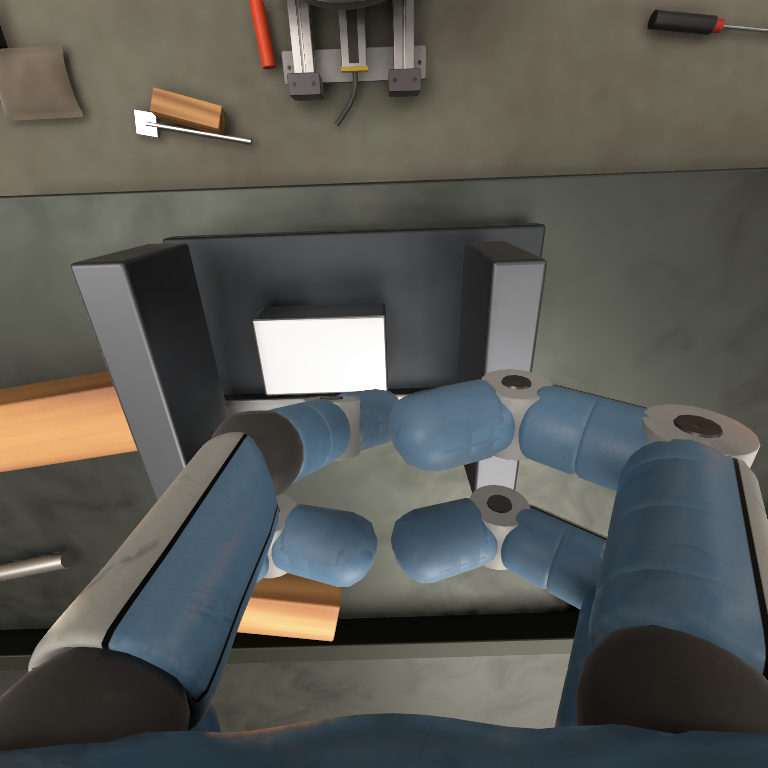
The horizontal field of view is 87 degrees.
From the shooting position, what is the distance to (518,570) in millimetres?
102

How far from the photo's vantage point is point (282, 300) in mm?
246

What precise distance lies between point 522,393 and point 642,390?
0.874 feet

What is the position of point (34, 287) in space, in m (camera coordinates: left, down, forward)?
(0.227, -0.063, 0.262)

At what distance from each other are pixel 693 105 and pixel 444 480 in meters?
1.165

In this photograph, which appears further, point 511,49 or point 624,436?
point 511,49

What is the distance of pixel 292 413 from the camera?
0.295ft

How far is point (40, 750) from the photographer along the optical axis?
3.2 centimetres

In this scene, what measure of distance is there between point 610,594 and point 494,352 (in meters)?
0.132

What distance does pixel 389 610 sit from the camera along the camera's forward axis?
40.8 centimetres

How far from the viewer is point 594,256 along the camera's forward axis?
0.843 feet

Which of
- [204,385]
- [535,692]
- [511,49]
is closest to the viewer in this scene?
[204,385]

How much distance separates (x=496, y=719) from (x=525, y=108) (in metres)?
1.165

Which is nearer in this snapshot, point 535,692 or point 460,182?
point 460,182

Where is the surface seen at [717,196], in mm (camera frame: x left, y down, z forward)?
(-200, -113, 242)

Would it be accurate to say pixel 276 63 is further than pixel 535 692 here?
Yes

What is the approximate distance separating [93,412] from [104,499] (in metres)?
0.120

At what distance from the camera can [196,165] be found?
0.986 metres

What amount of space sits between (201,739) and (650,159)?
130.4cm

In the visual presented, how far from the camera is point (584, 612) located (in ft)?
0.282

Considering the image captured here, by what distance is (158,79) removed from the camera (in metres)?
0.910

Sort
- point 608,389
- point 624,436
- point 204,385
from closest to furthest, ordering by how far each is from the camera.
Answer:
point 624,436 → point 204,385 → point 608,389

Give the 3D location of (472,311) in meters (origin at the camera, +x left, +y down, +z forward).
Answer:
(-0.043, -0.035, 0.195)
